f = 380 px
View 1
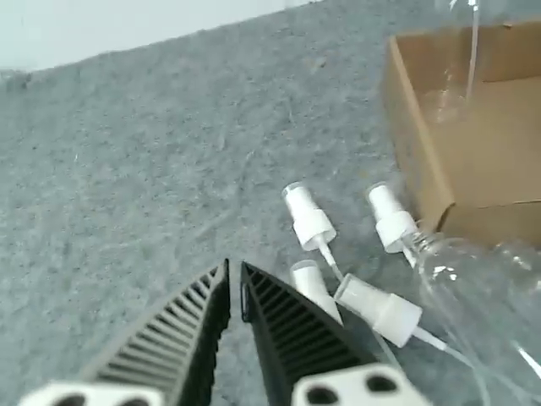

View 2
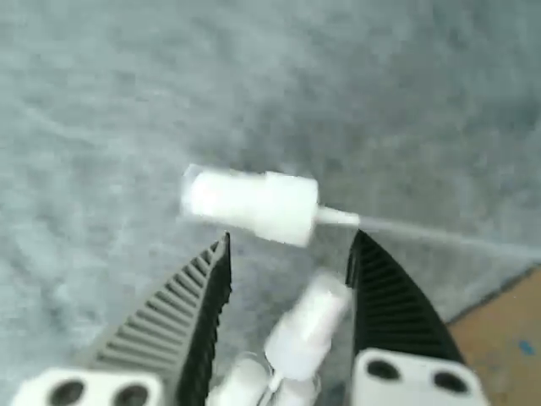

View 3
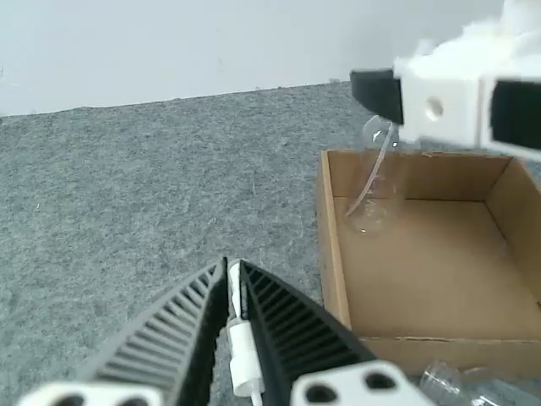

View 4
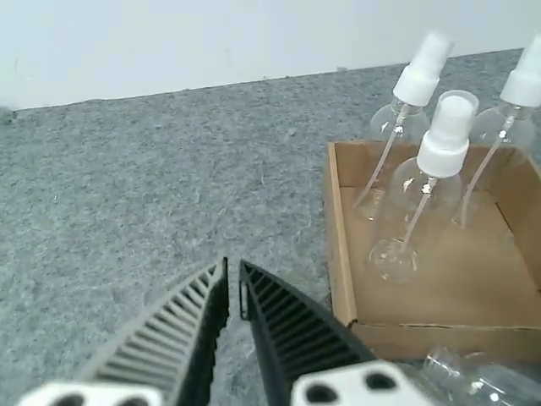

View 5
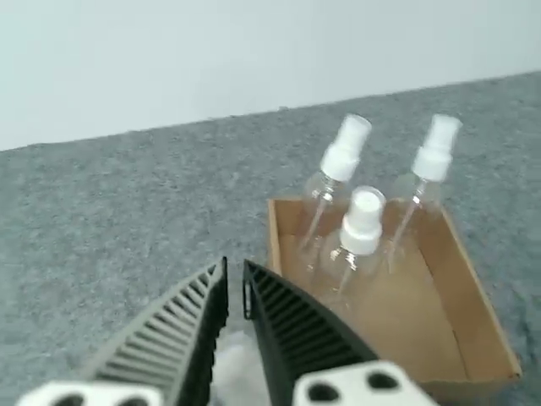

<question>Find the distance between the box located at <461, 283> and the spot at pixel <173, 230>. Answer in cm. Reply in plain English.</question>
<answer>Looks like 23.9 cm.</answer>
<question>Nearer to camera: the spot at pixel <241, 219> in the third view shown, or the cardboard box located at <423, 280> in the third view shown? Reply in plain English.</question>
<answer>The cardboard box located at <423, 280> in the third view shown, it seems.</answer>
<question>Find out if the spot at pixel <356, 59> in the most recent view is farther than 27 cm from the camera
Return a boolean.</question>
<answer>True</answer>
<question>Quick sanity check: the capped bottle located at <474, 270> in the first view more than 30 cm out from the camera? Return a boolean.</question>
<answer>False</answer>
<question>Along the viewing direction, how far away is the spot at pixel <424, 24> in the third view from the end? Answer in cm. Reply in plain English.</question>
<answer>I'd say 51.9 cm.</answer>
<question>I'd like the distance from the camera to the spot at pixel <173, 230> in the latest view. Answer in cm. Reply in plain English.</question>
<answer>It's about 33.5 cm away.</answer>
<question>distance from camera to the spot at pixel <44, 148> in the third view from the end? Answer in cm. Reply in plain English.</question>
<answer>Roughly 43.0 cm from the viewpoint.</answer>
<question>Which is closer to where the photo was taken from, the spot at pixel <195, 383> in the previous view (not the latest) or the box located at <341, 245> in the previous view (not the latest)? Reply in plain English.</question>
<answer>Looks like the spot at pixel <195, 383> in the previous view (not the latest).</answer>
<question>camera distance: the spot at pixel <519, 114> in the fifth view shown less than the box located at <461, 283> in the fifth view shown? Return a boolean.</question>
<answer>False</answer>
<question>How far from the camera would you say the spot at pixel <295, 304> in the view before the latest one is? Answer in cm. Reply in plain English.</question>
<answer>I'd estimate 10.5 cm.</answer>
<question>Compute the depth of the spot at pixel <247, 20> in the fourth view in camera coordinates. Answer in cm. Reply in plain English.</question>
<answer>I'd estimate 49.8 cm.</answer>
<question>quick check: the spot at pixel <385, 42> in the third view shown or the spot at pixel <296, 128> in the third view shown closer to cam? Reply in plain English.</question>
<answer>It looks like the spot at pixel <296, 128> in the third view shown is nearer.</answer>
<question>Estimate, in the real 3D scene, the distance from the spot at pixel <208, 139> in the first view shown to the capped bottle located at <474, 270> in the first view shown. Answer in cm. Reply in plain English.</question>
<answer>23.2 cm</answer>
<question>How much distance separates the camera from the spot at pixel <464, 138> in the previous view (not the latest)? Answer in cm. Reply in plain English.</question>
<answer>Approximately 23.0 cm.</answer>
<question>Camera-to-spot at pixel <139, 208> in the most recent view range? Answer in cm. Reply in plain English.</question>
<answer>Maybe 35.0 cm.</answer>
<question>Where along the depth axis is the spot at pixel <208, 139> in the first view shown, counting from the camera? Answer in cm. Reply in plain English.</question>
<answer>Close to 33.9 cm.</answer>
